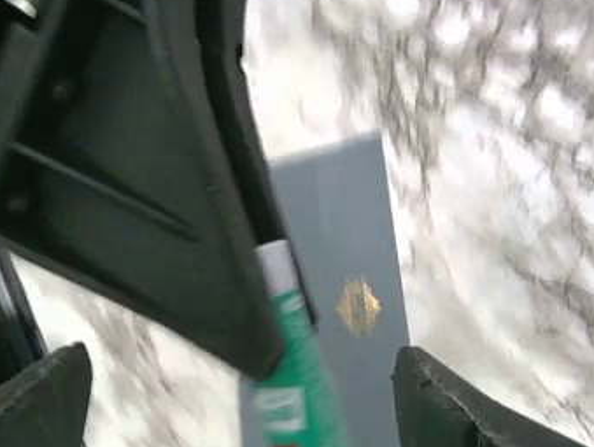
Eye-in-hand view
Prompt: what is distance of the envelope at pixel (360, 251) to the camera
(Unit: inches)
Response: 16.6

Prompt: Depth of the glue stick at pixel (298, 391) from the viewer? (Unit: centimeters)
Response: 16.3

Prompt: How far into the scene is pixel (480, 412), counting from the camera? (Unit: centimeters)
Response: 10.2

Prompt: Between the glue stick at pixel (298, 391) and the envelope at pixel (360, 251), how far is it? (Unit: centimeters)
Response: 26.2

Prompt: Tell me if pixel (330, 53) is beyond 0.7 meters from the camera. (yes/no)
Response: No.

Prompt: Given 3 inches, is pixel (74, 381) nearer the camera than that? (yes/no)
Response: No.

